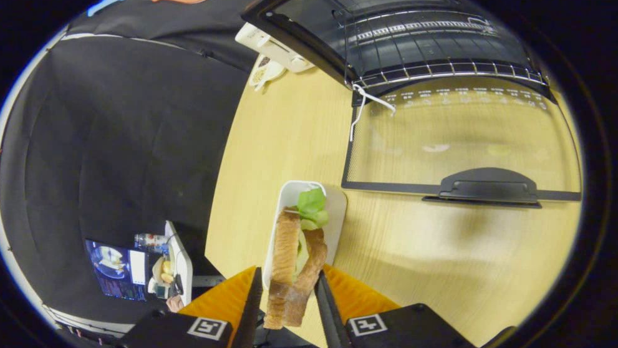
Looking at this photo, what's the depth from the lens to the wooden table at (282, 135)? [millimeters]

349

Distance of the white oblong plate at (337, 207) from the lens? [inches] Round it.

8

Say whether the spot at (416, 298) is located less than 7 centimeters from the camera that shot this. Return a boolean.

false

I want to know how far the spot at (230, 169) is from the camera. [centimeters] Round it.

46

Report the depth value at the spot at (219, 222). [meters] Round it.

0.42

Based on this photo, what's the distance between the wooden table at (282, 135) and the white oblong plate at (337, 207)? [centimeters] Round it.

20

